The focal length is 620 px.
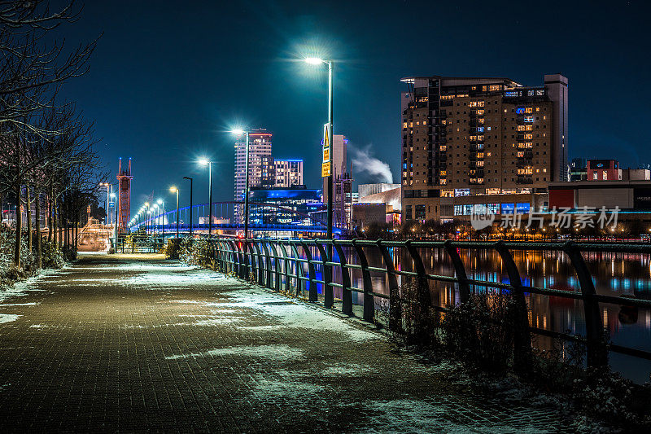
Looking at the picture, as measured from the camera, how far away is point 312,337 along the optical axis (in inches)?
390

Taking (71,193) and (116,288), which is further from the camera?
(71,193)

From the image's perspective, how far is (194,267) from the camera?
33.1 m

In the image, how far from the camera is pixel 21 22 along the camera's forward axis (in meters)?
8.67

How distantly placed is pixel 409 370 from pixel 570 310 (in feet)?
84.5

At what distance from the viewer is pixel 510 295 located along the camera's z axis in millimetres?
7152

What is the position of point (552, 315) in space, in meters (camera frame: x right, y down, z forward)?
(10.12, 4.38, 27.69)

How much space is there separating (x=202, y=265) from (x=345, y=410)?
28.4m

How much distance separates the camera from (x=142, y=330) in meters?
10.8

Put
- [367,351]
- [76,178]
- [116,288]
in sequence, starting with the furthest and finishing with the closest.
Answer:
[76,178] > [116,288] > [367,351]

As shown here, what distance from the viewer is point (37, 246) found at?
28.6 m

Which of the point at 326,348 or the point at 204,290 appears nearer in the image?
the point at 326,348

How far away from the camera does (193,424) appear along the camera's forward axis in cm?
530

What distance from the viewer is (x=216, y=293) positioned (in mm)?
17875

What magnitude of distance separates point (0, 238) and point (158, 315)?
1043cm

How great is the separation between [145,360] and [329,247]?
6.88 m

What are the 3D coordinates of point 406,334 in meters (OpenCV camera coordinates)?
(1.18, 1.71, 9.09)

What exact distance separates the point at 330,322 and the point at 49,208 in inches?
1150

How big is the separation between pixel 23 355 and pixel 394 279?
5.71 meters

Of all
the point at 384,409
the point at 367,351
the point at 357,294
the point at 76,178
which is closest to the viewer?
the point at 384,409

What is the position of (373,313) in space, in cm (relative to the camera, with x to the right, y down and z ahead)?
(90, 180, 1155)

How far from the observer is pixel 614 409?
5.07 meters

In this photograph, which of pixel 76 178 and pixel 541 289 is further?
pixel 76 178
